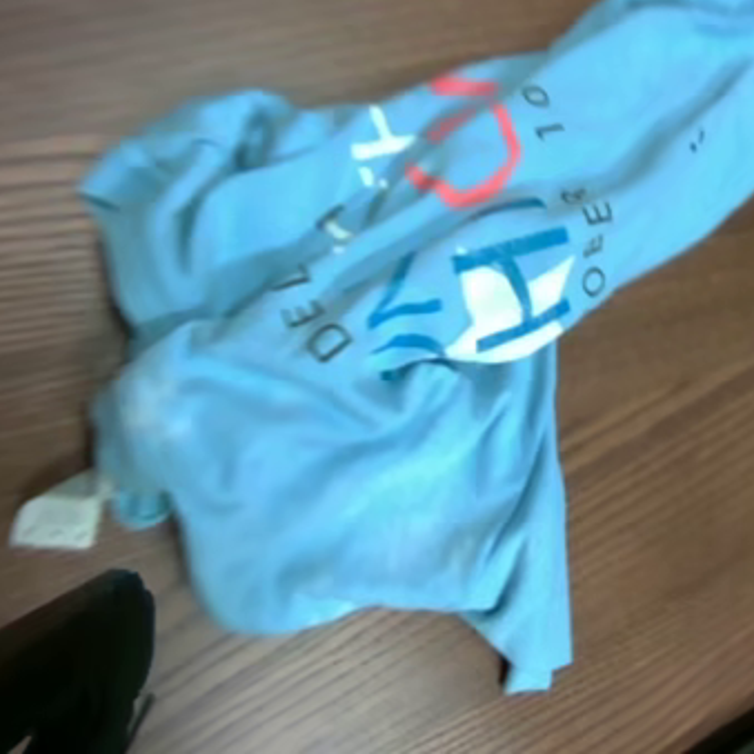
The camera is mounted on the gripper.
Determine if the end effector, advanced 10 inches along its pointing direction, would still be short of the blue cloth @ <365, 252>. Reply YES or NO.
NO
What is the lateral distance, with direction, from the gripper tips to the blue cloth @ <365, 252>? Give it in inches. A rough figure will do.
2 inches to the left
